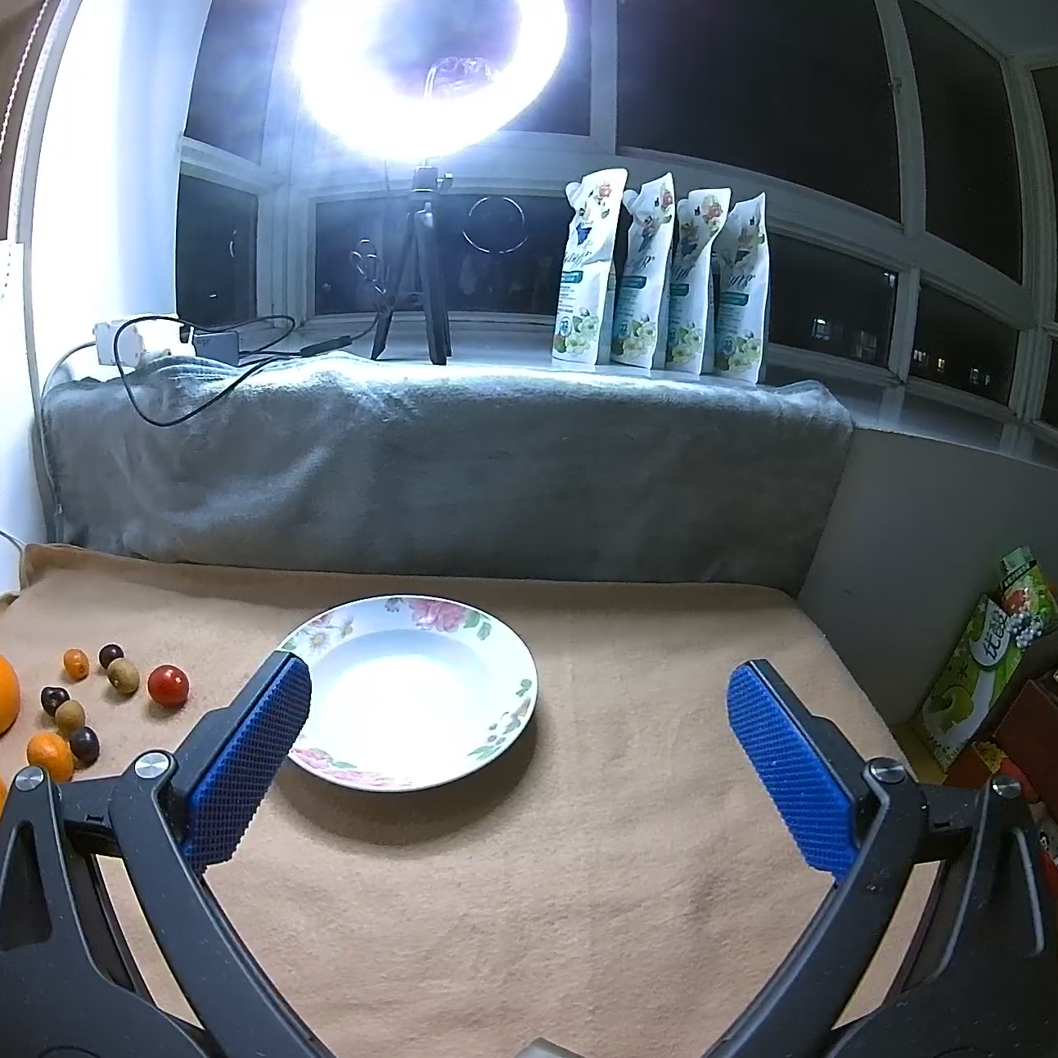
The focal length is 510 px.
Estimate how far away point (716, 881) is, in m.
0.197
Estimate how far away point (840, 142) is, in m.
0.807
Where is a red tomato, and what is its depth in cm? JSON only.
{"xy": [168, 685], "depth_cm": 27.9}
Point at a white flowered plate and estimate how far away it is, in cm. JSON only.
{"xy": [422, 688], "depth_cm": 32.8}
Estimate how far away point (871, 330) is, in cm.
103.2
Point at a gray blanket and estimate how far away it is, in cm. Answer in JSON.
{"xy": [340, 463], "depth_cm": 37.8}
